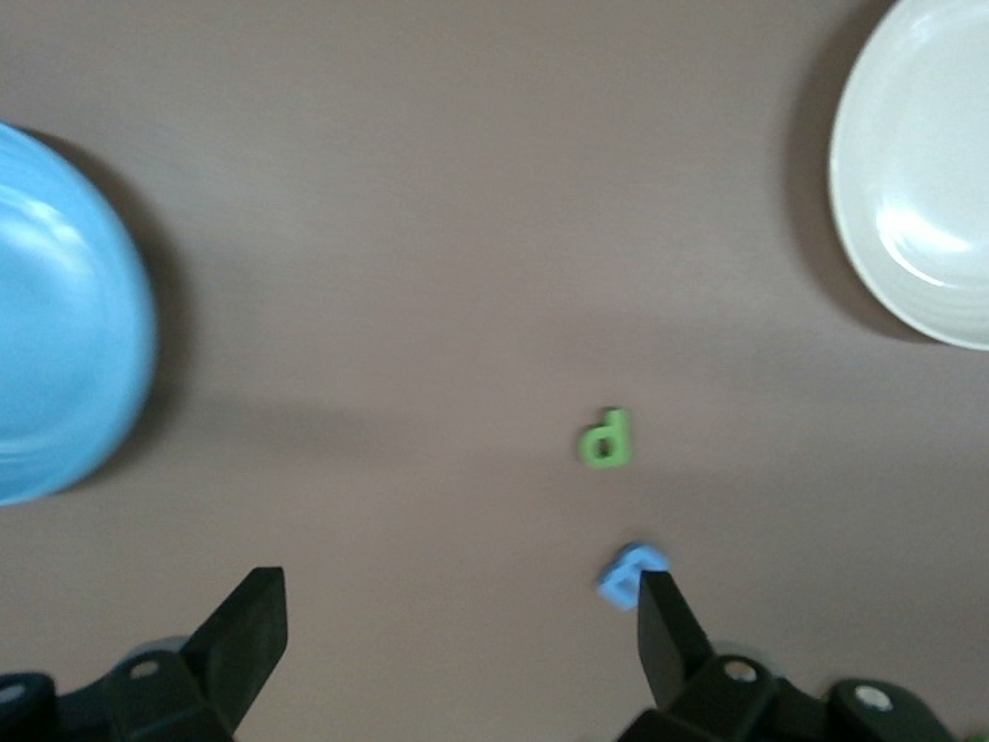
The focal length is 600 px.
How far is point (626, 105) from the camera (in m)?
0.304
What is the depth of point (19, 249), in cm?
29.7
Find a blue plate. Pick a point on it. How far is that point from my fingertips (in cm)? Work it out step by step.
Where the fingertips would meet: pixel (461, 604), depth ≈ 16.4 cm
Blue plate: pixel (78, 309), depth ≈ 30.2 cm
Forward = object depth - fingertip depth = 30.2 - 16.4 = 13.8 cm
Right of the fingertips ≈ -20.4 cm
Down from the fingertips ≈ -9.7 cm
Total distance = sqrt(forward^2 + right^2 + down^2) = sqrt(13.8^2 + (-20.4)^2 + (-9.7)^2) = 26.5 cm
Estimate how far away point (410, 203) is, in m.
0.309
